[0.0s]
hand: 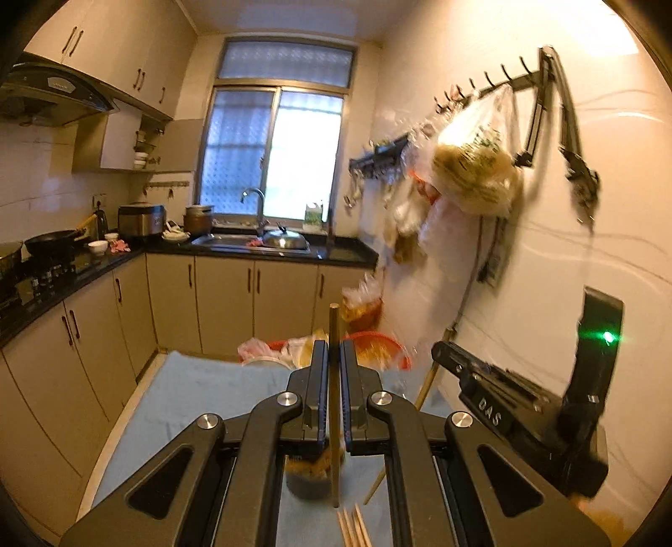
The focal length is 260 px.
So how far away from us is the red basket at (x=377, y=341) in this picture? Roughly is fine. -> approx. 103 cm
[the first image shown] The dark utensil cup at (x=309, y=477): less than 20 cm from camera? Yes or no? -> no
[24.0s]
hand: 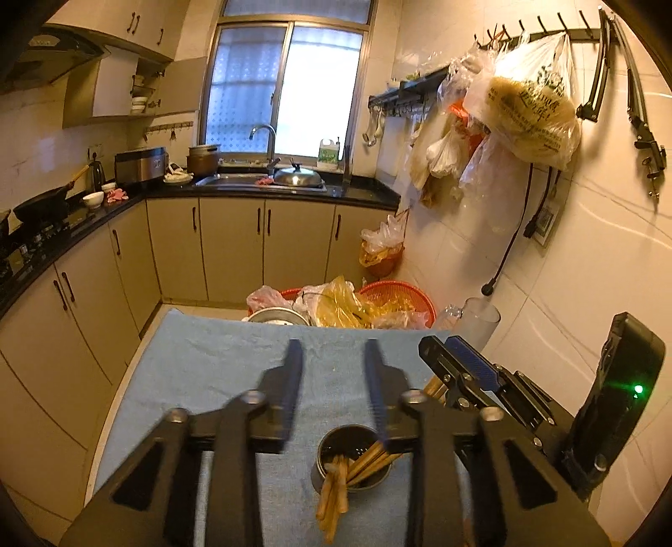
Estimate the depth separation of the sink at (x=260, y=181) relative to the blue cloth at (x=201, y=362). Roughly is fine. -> approx. 92 cm
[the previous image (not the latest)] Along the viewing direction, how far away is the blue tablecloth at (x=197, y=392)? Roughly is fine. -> approx. 47 cm
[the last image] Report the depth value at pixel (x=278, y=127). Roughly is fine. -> approx. 160 cm
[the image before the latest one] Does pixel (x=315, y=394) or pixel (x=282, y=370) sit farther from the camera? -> pixel (x=282, y=370)
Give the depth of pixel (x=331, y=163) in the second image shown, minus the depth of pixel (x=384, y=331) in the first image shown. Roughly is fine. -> 40 cm
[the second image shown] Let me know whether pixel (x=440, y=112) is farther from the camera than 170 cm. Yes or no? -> no
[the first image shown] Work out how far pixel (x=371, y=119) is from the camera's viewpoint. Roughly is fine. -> approx. 175 cm
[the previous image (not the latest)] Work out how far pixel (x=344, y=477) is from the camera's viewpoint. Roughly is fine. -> approx. 34 cm
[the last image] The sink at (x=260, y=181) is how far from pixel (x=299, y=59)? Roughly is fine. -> approx. 105 cm
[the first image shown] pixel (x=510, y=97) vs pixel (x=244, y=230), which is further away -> pixel (x=244, y=230)
